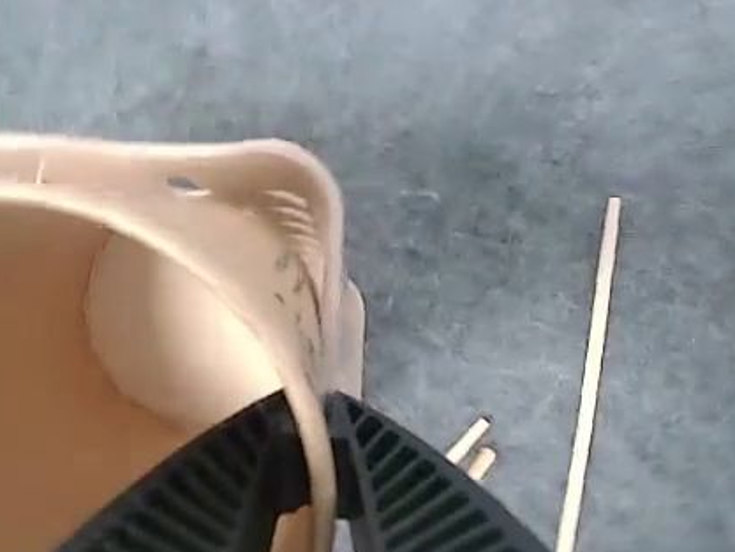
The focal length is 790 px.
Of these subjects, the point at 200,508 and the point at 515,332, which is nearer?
the point at 200,508

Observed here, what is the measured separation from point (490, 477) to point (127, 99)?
21.9 cm

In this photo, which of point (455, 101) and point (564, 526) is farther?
point (455, 101)

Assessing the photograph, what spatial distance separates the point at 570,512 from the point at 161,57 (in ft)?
0.829

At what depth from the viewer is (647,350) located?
12.33 inches

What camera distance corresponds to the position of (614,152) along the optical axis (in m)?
0.328

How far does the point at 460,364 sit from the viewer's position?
0.316 meters

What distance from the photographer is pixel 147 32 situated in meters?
0.348

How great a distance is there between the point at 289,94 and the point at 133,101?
68mm

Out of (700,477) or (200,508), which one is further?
(700,477)

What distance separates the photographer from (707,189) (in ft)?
1.061

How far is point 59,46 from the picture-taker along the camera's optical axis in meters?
0.353

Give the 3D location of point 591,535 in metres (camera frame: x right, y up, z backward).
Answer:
(0.085, -0.099, -0.302)

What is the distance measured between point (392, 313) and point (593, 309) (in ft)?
0.263

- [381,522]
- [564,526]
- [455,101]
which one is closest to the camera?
[381,522]

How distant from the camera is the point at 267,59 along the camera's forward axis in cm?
34.3

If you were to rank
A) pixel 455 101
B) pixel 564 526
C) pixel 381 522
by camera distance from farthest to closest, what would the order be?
pixel 455 101
pixel 564 526
pixel 381 522

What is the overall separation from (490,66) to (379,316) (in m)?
0.117

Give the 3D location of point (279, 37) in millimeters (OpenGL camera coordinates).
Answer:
(-38, 103, -344)

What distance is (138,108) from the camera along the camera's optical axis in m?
0.343

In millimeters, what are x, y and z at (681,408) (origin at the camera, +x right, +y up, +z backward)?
(122, -51, -309)

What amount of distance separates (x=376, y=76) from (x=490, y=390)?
0.459 feet

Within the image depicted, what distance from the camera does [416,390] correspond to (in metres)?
0.315
